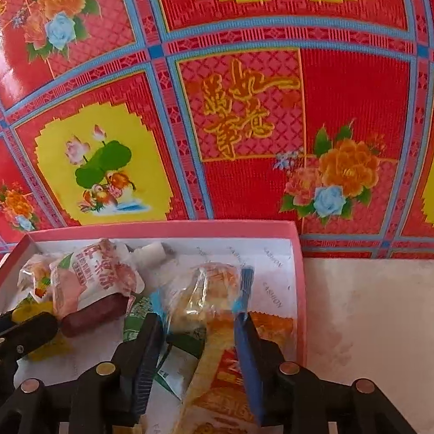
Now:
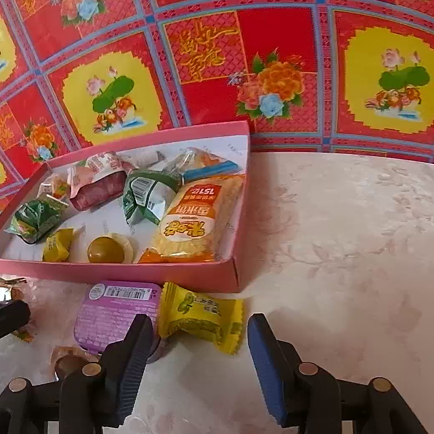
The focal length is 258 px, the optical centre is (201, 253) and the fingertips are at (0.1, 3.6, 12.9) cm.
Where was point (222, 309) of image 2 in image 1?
out of view
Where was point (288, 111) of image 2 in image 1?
[351, 209]
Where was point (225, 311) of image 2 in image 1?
out of view
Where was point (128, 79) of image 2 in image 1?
[122, 146]
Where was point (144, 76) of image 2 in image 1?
[146, 144]
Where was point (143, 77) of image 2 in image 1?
[144, 145]
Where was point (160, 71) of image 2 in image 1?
[171, 139]
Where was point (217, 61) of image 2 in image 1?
[260, 131]
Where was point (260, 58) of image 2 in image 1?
[326, 132]
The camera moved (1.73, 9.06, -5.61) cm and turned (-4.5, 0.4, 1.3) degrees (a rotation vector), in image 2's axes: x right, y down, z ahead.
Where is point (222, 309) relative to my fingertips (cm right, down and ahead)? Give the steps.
Match in image 1: out of view, so can't triangulate
Depth by eye ≈ 13.2 cm
Right of the camera = (x - centre x) * depth / focal length = (222 - 201) * 13.2 / 258 = 1.1 cm
Down from the camera = (y - centre y) * depth / focal length = (309 - 253) * 13.2 / 258 = 2.9 cm
Offset = (right, down, depth) - fingertips = (1.1, 2.9, 13.2) - (0.1, 3.6, 12.9) = (1.0, -0.7, 0.3) cm
Between the fingers? yes
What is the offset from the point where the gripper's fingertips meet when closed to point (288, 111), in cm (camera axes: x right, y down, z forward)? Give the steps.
Match in image 1: (351, 209)
Lens distortion: too large to triangulate
Depth by eye ≈ 20.7 cm
Right of the camera ≈ 8.3 cm
Down from the camera ≈ -13.5 cm
Offset = (right, down, depth) - fingertips = (8.3, -13.5, 20.7) - (0.1, 3.6, 12.9) = (8.2, -17.1, 7.8) cm
Between the fingers? no
